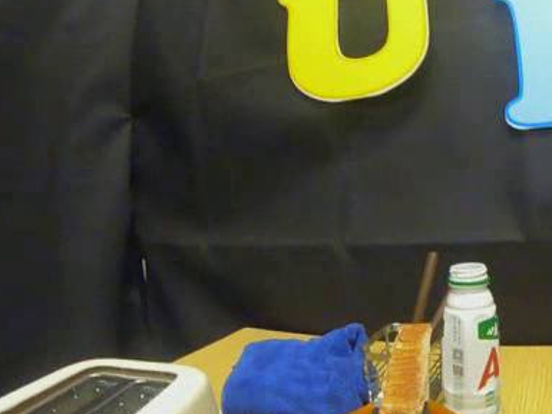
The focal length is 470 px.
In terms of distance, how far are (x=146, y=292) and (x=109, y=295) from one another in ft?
0.33

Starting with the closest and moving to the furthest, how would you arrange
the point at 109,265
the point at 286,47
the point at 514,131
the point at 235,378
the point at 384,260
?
the point at 235,378, the point at 514,131, the point at 384,260, the point at 286,47, the point at 109,265

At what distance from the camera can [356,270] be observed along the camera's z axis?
77.6cm

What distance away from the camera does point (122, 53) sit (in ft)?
3.51

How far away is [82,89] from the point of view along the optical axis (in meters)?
0.98

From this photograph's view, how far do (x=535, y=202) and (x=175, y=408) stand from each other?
56.7 centimetres

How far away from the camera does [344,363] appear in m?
0.50

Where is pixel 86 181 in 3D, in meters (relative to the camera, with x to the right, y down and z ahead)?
(-0.434, -0.067, 1.005)

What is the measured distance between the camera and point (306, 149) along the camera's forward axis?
825 millimetres

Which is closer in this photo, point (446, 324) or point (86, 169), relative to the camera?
point (446, 324)

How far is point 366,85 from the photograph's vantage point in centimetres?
74.9

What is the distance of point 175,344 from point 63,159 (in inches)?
21.35

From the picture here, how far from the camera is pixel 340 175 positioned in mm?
787

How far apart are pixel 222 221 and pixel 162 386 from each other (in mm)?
674

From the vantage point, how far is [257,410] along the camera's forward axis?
0.47m

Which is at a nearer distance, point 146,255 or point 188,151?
point 188,151

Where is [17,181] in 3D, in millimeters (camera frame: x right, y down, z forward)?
(-541, -63, 862)

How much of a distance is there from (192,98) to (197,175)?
7.45 inches

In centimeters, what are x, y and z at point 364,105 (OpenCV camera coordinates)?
(14.1, -19.5, 75.5)

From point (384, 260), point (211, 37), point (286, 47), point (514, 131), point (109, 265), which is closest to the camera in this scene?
point (514, 131)

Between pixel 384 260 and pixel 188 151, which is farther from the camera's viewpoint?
pixel 188 151

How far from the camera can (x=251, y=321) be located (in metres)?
0.93

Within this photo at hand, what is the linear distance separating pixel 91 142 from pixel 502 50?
86.2 centimetres
